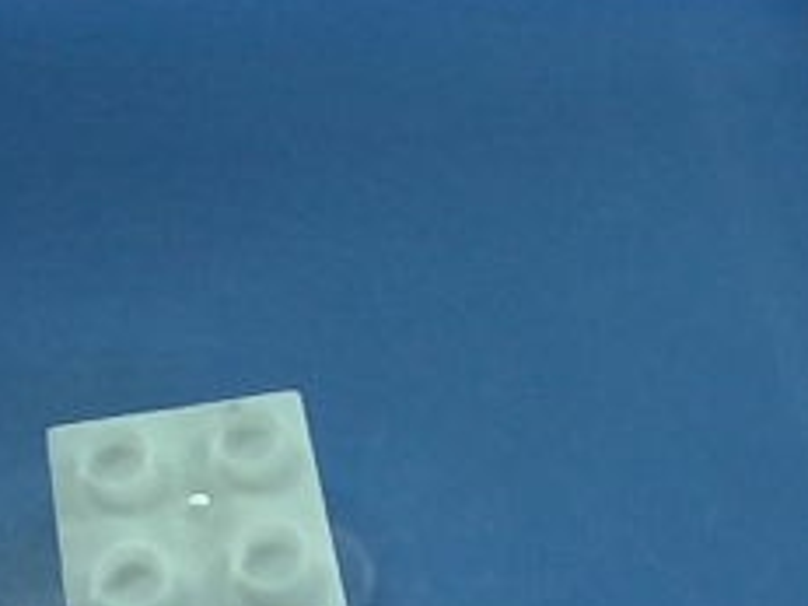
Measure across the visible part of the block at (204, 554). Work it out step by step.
Real size ≈ 3.1 cm
Edges: (65, 578), (331, 533)
Apparent size = sqrt((331 - 65)^2 + (578 - 533)^2) = 270 px
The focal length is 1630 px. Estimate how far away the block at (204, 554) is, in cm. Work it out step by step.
Depth = focal length * real size / apparent size = 1630 * 3.1 / 270 = 18.7 cm
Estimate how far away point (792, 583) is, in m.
0.212
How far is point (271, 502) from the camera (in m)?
0.195
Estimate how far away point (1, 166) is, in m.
0.249
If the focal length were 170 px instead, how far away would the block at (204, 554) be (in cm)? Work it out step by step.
Depth = focal length * real size / apparent size = 170 * 3.1 / 270 = 2.0 cm
